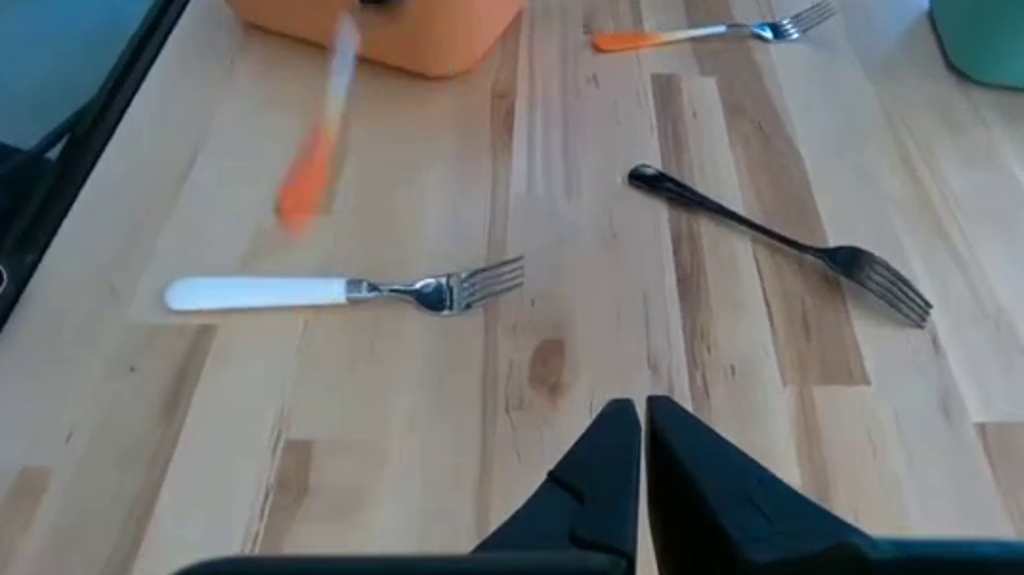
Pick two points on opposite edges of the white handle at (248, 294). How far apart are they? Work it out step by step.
Actual span ≈ 8.4 cm
Opposite edges: (165, 294), (344, 294)
Span in pixels = 344 - 165 = 179 px
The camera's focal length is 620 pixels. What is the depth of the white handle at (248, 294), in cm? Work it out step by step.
Depth = focal length * actual span / span in pixels = 620 * 8.4 / 179 = 29.1 cm
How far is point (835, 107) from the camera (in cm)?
40.6
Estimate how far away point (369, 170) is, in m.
0.349
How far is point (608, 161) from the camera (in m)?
0.365
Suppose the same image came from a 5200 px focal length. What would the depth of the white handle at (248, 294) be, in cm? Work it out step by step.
Depth = focal length * actual span / span in pixels = 5200 * 8.4 / 179 = 244.0 cm
